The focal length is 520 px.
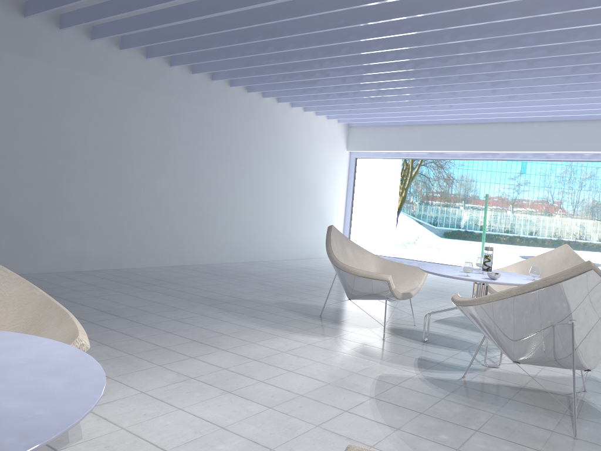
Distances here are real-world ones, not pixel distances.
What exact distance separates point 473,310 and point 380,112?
601cm

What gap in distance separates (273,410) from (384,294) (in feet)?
5.42

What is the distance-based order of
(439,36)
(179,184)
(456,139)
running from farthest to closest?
(456,139)
(179,184)
(439,36)

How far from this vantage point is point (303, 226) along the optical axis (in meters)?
8.87

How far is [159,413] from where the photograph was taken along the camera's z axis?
6.95ft

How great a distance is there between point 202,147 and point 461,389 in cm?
504

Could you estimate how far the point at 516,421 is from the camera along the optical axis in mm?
2347

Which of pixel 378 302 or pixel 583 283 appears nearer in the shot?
pixel 583 283

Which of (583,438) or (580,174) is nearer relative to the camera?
(583,438)

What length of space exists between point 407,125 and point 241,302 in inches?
221

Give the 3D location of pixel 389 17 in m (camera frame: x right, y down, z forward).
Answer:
(0.72, -1.68, 4.22)

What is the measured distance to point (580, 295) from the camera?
2.26 m

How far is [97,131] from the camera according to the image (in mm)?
5645

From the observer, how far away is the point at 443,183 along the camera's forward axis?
34.4ft

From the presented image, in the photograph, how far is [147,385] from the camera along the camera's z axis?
2419mm

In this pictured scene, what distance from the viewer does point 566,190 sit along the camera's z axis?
30.1 feet

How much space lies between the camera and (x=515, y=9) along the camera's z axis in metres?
3.97

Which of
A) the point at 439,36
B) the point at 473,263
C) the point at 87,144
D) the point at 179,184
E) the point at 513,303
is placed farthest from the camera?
the point at 473,263

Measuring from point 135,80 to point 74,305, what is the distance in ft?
10.0

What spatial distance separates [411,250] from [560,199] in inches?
117

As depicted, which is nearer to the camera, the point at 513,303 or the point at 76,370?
the point at 76,370

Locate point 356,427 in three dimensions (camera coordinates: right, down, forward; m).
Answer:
(0.23, 0.83, 2.15)

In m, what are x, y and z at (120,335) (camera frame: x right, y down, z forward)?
(-1.12, 0.68, 3.22)
